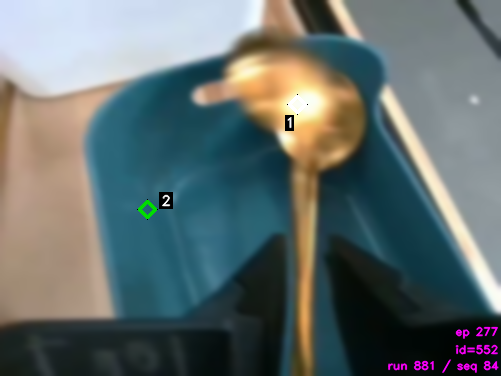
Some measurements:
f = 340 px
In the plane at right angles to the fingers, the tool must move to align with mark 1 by zero centimetres to the left and four centimetres up.
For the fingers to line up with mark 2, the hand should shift eight centimetres to the left.
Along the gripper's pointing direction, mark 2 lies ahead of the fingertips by six centimetres.
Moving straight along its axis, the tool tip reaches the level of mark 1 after six centimetres.
